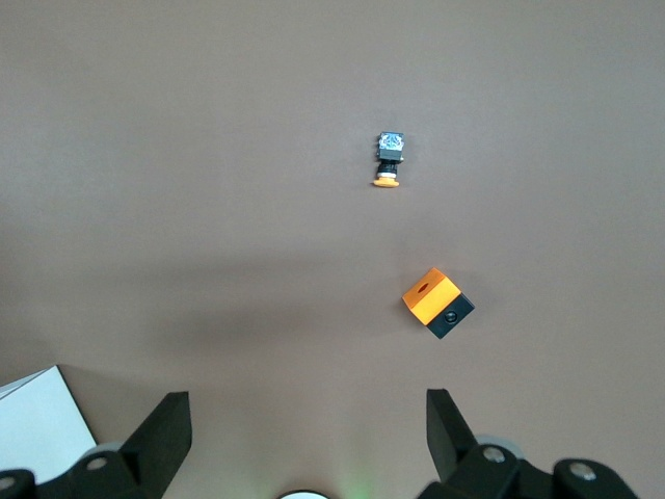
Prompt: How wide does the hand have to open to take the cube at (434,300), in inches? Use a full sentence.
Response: To grasp the cube at (434,300), the gripper must open about 3.5 inches.

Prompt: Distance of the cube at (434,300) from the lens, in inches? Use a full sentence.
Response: From the lens, the cube at (434,300) is about 22.8 inches away.

